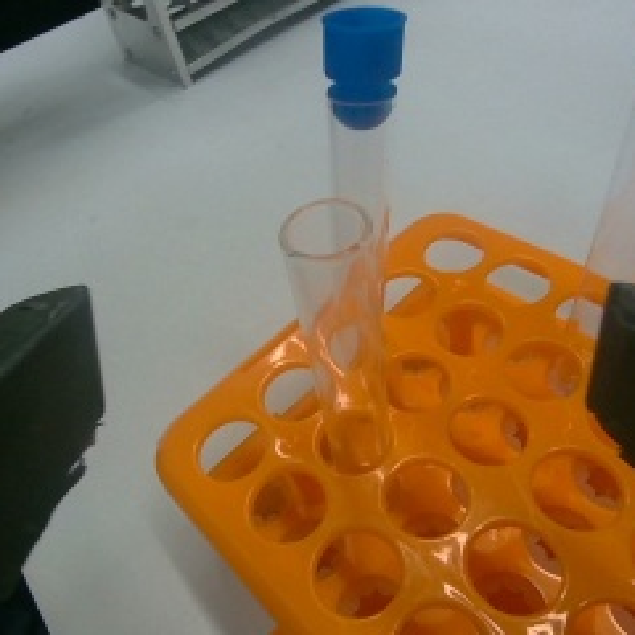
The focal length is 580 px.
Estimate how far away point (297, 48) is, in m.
0.410
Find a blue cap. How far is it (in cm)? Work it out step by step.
Pixel: (363, 30)
Opposite edges: (326, 68), (400, 68)
Size in pixels = 400 - 326 = 74 px
True size ≈ 1.4 cm
Depth = focal length * true size / size in pixels = 580 * 1.4 / 74 = 11.0 cm
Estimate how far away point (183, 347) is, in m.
0.240
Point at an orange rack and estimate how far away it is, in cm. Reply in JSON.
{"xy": [504, 533], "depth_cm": 12.5}
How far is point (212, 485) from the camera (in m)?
0.142
